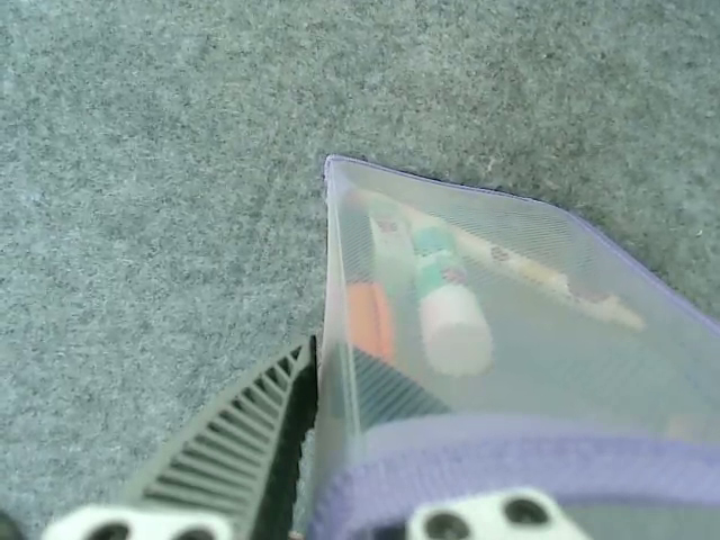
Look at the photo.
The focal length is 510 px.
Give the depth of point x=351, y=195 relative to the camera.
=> 229 mm
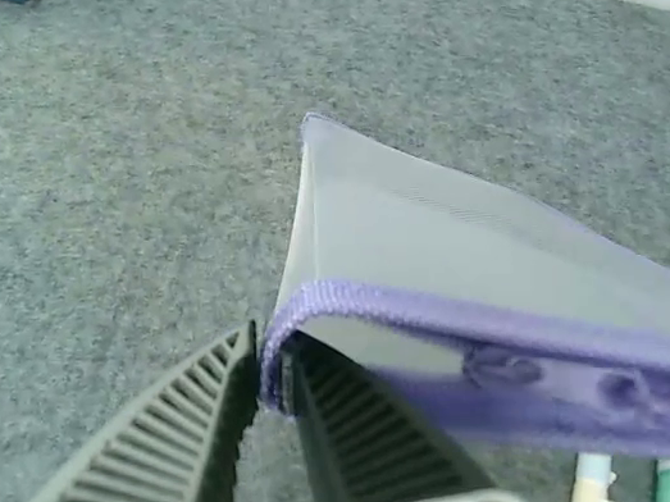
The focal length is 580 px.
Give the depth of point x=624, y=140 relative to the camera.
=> 311 mm
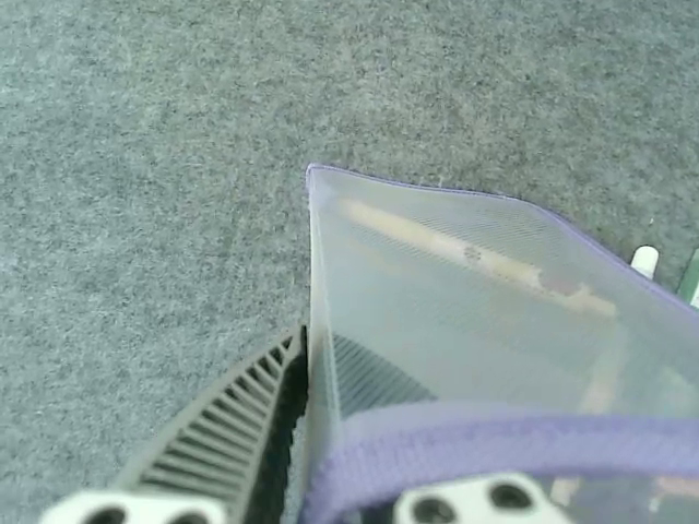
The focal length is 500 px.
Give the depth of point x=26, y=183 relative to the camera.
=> 227 mm
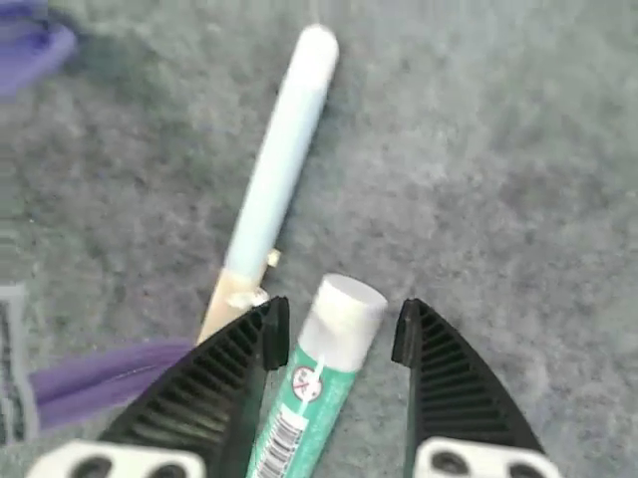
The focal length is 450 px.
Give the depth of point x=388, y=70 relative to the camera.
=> 132 mm
